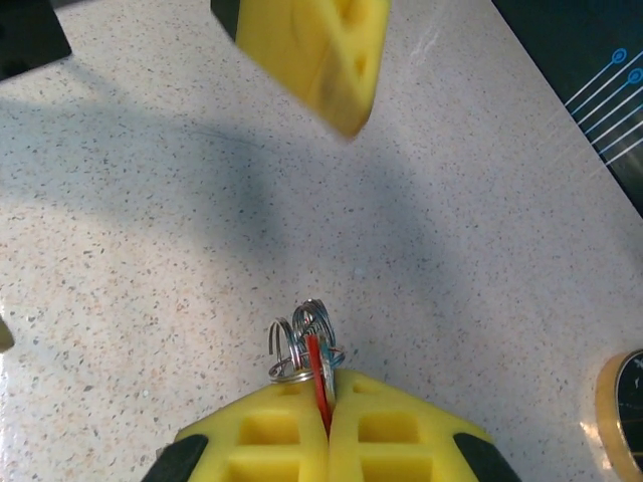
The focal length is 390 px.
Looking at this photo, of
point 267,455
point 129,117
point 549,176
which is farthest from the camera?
point 549,176

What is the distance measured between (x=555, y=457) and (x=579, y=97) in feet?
1.624

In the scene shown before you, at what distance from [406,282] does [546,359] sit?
152 mm

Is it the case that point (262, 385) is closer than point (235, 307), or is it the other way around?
point (262, 385)

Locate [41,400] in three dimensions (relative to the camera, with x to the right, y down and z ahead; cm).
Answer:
(-17.8, 9.8, 24.6)

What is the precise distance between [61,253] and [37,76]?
0.184 m

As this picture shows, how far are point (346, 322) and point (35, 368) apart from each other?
0.220 metres

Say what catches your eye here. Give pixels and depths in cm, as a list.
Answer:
- red key (317, 366): 8.4 cm

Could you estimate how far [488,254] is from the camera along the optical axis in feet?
1.333

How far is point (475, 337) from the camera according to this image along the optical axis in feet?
1.169

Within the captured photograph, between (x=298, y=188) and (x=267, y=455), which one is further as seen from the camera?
(x=298, y=188)

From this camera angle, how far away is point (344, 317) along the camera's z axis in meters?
0.330

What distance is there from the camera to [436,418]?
0.068 m

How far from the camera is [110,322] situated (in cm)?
27.8

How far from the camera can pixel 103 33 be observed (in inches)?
15.71

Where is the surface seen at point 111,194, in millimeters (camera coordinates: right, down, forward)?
(-175, -42, 322)

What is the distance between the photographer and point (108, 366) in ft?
0.870

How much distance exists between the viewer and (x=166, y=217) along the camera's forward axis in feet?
1.071
